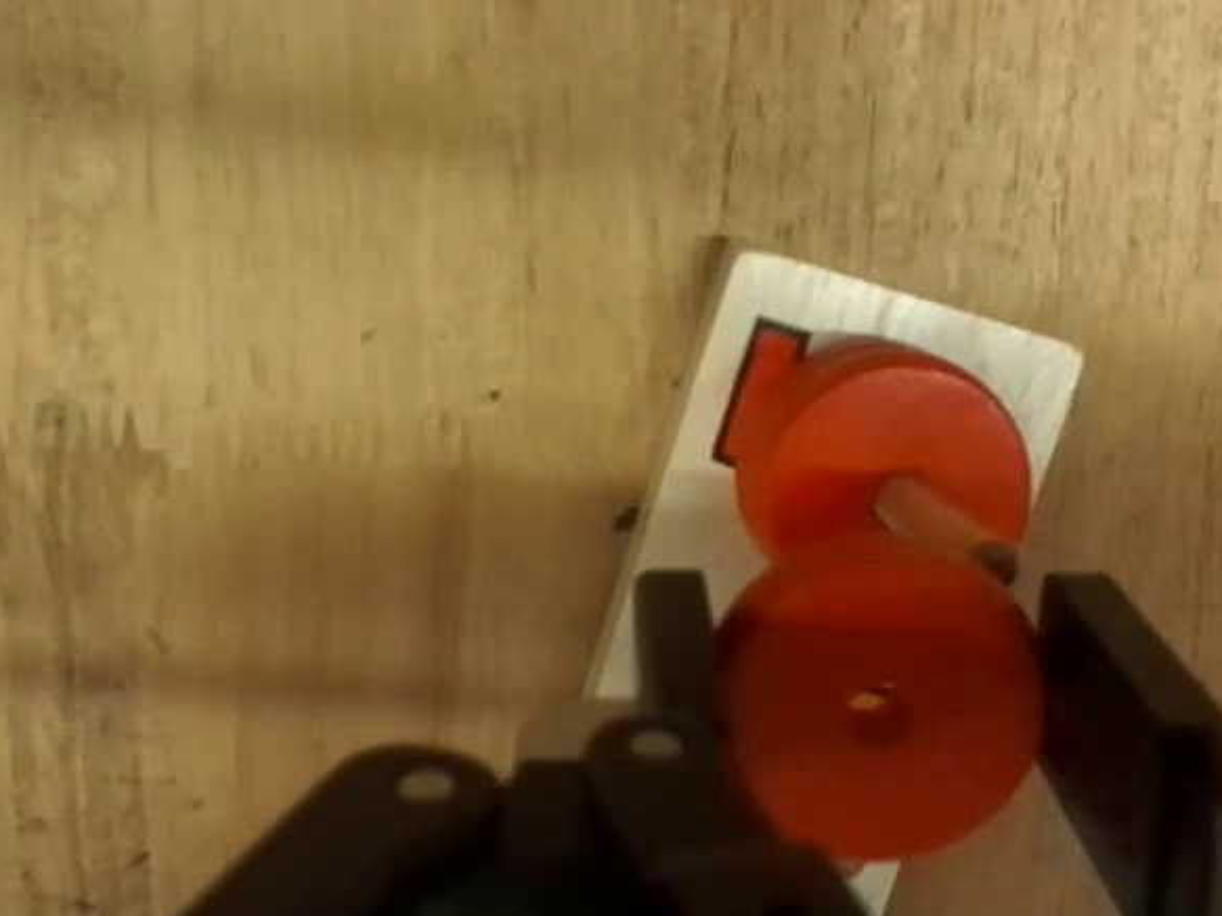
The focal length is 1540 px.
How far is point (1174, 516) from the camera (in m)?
0.24
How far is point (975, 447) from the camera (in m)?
0.20
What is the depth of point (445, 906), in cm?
11.1
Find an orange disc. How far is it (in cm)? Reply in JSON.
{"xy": [879, 675], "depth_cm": 16.0}
